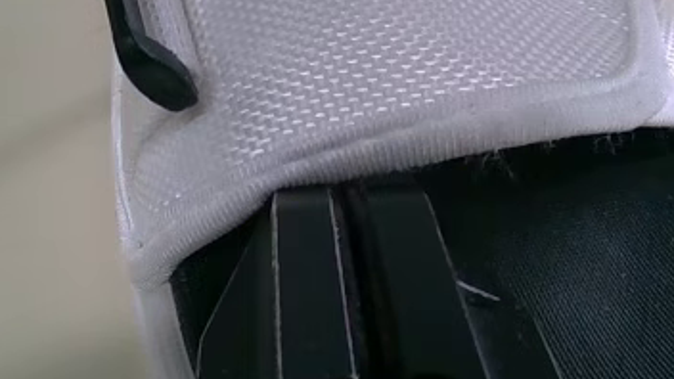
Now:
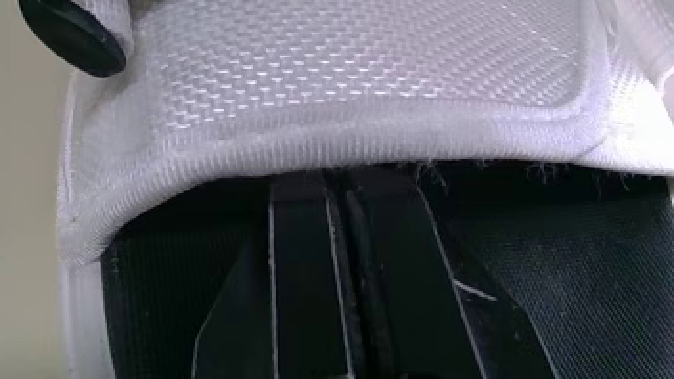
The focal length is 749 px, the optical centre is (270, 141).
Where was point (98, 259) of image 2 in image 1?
[168, 280]
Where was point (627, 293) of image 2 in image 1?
out of view
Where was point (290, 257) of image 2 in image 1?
on the gripper
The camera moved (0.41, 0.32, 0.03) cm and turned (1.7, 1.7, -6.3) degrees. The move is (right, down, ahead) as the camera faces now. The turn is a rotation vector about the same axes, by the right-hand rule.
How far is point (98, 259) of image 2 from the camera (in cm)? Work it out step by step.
Same point in image 1: (168, 280)
Lens distortion: small
Without the rotation = (168, 280) rotated by (-1.7, -1.7, 6.3) degrees = (129, 290)
Disparity in x = 129 - 98 = 31 px
Pixels from centre = 129 - 270 = -141 px
Depth = (focal length * move right - pixels from centre * move ahead) / disparity = (749 * 0.41 - (-141) * 0.03) / 31 = (307.09 - (-4.23)) / 31 = 311.32 / 31 = 10.0 cm
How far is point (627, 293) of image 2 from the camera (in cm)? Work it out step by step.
Same point in image 1: out of view, so can't triangulate
Depth ≈ 11.0 cm
